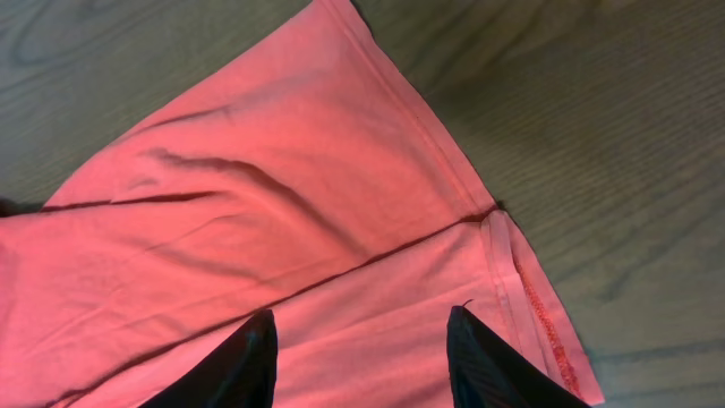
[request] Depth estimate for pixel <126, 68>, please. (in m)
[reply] 0.361 meters.
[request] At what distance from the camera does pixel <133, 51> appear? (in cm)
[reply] 36.0 centimeters.
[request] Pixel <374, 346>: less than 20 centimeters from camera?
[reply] No.
